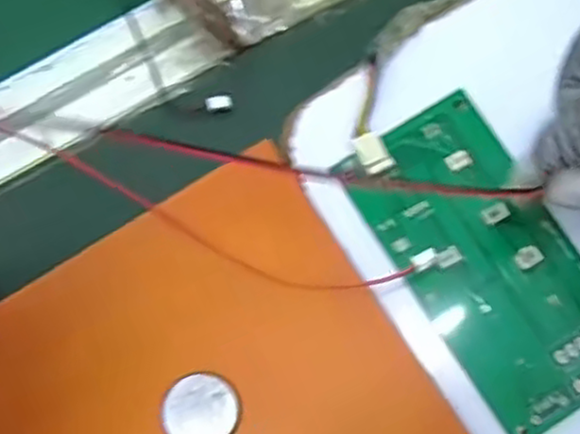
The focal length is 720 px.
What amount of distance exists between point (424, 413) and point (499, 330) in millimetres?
44

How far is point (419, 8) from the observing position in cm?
32.0

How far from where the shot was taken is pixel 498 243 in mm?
282

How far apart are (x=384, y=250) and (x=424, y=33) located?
97 millimetres

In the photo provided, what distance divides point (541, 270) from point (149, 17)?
20.9 cm

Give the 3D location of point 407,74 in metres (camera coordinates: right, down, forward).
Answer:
(0.050, -0.059, 0.309)

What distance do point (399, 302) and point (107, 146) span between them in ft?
0.46

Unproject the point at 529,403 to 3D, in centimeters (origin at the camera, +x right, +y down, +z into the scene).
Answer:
(9.3, 7.2, 26.4)

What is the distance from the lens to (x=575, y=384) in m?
0.27

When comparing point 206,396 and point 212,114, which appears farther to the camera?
point 212,114

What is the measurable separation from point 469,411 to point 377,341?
0.148 ft

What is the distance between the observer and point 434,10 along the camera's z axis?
1.058 feet

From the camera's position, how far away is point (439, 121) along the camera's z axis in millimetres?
301

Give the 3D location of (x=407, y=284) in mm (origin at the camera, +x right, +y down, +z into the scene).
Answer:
(47, 27, 284)

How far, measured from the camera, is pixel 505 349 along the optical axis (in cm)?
27.2

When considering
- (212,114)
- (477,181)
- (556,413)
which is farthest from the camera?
(212,114)

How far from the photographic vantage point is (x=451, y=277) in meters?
0.28

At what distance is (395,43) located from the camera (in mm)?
312

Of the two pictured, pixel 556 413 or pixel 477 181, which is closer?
pixel 556 413

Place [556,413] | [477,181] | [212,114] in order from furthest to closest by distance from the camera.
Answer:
[212,114] → [477,181] → [556,413]

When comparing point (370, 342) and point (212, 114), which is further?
point (212, 114)

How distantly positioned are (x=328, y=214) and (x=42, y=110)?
0.447ft

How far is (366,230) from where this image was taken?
291 millimetres
